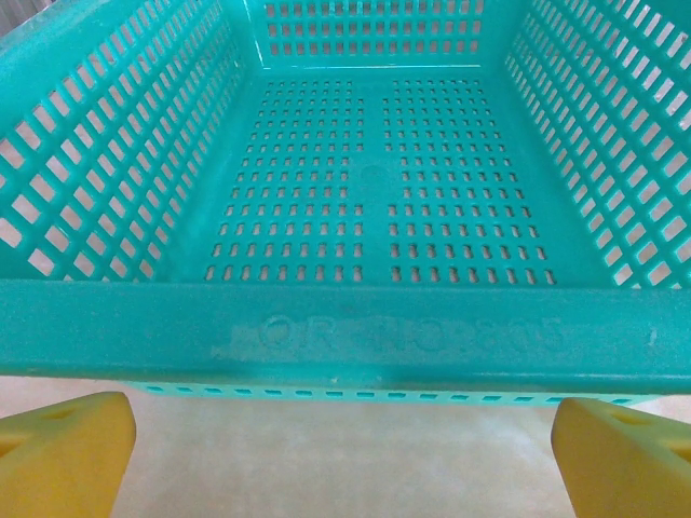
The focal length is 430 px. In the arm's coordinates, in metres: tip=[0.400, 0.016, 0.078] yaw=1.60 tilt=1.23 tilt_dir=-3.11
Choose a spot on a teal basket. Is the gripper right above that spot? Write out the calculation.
Teal basket: at (392, 200)
Spot straight below the gripper: (341, 417)
Error right in the image ~ 0.027 m
Error up in the image ~ 0.148 m
Image right, in the arm's axes = (cos(yaw), sin(yaw)) = (cos(1.60), sin(1.60)) = (-0.029, 1.000)
Image up, in the arm's axes = (-sin(yaw), cos(yaw)) = (-1.000, -0.029)
Move = error right * image right + error up * image up = 0.027 * (-0.029, 1.000) + 0.148 * (-1.000, -0.029) = (-0.149, 0.023) m
New position = tip + move = (0.400, 0.016) + (-0.149, 0.023) = (0.251, 0.039) m
Distance to move = sqrt((-0.149)**2 + 0.023**2) = 0.151 m
Lined up (within 0.02 m)? 0.151 >= 0.02, so no
